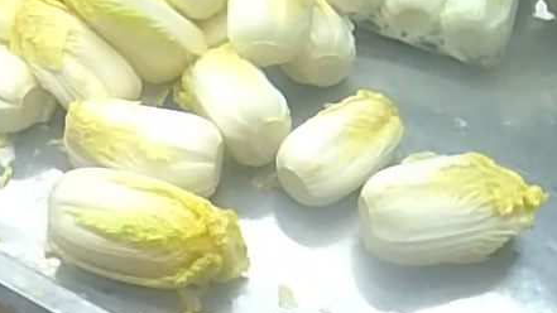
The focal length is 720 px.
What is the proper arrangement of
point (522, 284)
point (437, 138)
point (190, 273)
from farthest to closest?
point (437, 138) → point (522, 284) → point (190, 273)

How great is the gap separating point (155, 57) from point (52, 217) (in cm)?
18.9

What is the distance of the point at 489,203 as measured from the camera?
527mm

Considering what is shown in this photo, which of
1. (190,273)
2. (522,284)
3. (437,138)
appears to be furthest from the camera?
(437,138)

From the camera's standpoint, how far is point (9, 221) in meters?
0.570

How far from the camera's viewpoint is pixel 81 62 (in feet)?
1.980

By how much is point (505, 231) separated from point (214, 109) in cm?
24.4

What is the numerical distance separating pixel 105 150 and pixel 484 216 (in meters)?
0.289

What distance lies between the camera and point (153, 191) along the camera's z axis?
1.714 feet

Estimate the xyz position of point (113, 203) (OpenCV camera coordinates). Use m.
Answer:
(-0.119, 0.034, 0.512)

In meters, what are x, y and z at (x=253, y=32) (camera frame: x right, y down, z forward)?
(-0.022, -0.107, 0.611)

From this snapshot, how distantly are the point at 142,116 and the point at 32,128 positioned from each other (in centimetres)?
13.2

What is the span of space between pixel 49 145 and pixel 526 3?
0.545 metres

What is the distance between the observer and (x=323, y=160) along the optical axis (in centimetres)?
55.7

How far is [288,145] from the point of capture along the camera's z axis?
22.56 inches

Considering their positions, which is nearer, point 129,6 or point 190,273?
point 190,273

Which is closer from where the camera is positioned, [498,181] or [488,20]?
[498,181]

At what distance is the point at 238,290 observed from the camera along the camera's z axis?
540 mm

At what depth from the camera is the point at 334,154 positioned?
561 millimetres

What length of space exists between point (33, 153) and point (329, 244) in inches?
10.70

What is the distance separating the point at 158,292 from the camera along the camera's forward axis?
1.735 ft

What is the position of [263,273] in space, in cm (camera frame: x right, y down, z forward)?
(-1.2, 8.8, 55.2)
